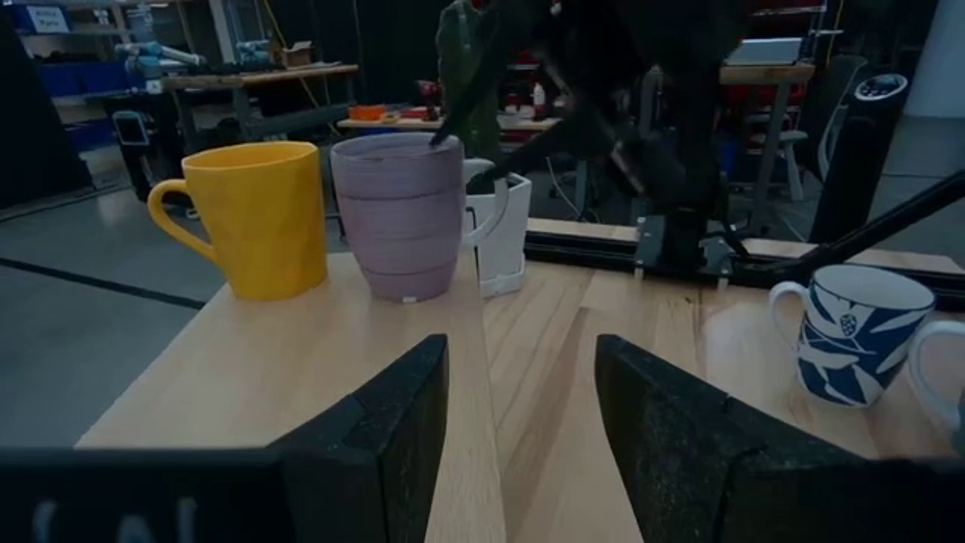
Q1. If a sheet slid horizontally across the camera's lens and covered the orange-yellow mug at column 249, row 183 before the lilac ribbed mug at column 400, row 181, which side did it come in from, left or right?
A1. left

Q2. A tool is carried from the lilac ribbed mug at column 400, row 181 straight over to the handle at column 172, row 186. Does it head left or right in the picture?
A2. left

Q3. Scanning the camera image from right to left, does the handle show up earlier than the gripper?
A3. no

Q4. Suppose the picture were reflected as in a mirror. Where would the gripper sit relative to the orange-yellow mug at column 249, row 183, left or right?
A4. left

